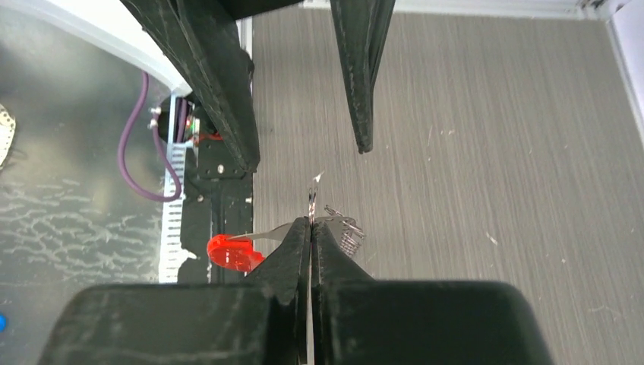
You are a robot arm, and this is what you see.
**Guess how far point 304,94 is from the lens. I need it in cm.**
54.4

**nearer the camera? point 639,166 or point 335,262**
point 335,262

**Camera-wise, point 206,92 or point 614,190, which is closer?**
point 206,92

**What distance is point 367,203 from the camera at (cm)?**
51.0

**Estimate, in the real 3D scene, the distance from point 614,190 to point 639,166. I need it in cm.**
7.8

